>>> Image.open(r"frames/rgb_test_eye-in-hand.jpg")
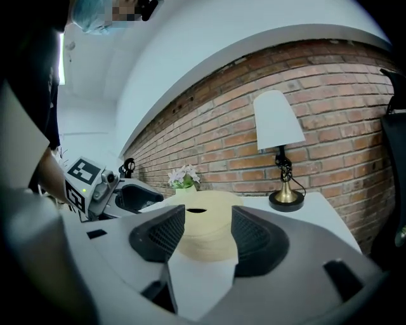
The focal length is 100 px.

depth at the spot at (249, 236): 0.078m.
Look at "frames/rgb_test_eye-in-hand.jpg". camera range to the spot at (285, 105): 0.208m.
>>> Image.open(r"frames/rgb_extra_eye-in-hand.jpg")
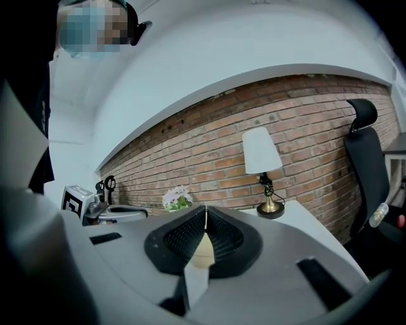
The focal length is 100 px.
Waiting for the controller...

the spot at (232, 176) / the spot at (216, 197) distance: 0.166m.
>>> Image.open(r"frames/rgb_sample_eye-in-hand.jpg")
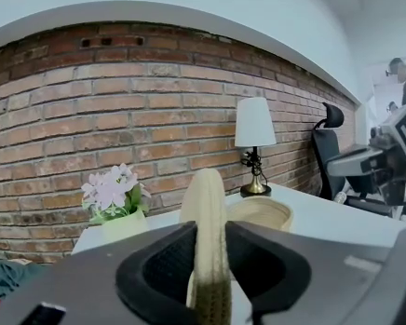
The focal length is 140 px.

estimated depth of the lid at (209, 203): 0.110m.
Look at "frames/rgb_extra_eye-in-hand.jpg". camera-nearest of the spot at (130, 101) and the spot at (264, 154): The spot at (264, 154).
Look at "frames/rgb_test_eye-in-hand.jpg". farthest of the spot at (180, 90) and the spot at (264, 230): The spot at (180, 90).
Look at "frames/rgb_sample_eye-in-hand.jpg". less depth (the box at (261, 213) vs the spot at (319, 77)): The box at (261, 213).
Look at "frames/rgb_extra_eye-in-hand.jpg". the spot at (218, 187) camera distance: 0.554m.
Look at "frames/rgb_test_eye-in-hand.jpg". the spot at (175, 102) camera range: 0.678m.
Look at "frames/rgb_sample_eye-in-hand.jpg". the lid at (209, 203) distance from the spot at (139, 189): 0.313m.
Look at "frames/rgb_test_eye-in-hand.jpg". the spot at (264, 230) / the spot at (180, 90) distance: 0.742m.
